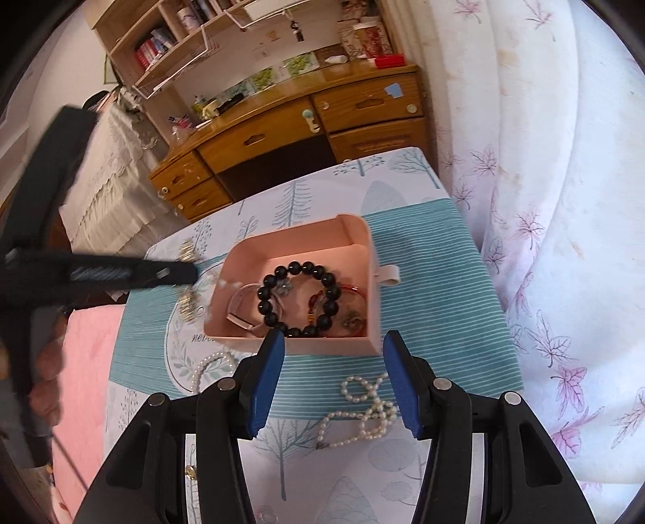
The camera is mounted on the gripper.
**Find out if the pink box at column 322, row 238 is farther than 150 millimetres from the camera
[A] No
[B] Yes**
B

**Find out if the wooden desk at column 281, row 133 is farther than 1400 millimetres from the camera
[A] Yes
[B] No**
B

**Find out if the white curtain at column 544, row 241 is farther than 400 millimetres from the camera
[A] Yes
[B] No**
B

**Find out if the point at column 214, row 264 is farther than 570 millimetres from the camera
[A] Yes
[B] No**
B

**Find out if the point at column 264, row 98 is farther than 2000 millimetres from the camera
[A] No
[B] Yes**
A

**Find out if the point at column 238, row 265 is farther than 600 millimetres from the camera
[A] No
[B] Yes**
A

